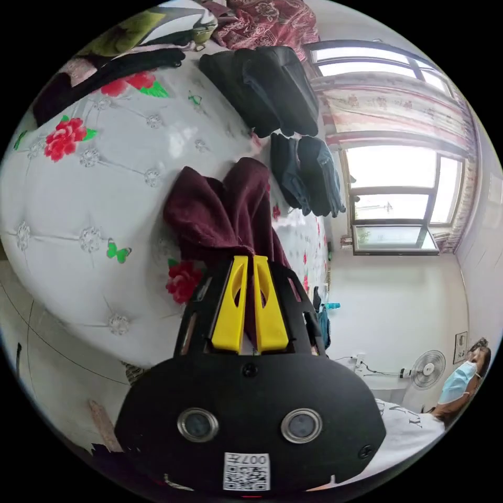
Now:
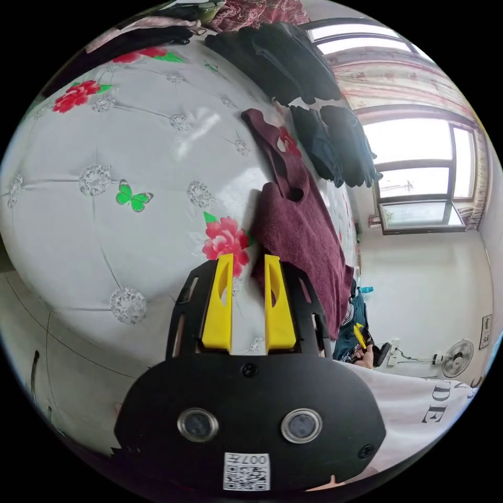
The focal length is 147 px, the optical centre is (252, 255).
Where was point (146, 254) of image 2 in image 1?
[128, 291]
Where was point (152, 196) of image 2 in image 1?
[130, 250]
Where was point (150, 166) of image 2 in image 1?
[128, 225]
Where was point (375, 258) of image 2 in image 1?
[345, 276]
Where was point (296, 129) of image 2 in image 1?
[271, 160]
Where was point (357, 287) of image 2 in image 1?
[321, 304]
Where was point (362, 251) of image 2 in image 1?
[332, 269]
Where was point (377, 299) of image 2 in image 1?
[343, 315]
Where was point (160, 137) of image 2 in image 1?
[136, 196]
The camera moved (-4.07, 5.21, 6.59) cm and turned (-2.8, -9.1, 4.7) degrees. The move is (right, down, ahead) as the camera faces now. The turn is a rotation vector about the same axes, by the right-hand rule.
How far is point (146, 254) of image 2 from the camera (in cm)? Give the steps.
Same point in image 1: (128, 291)
Lens distortion: too large to triangulate
Estimated depth ~ 10.8 cm
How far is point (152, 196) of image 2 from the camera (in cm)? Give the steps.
Same point in image 1: (130, 250)
Lens distortion: too large to triangulate
Estimated depth ~ 11.3 cm
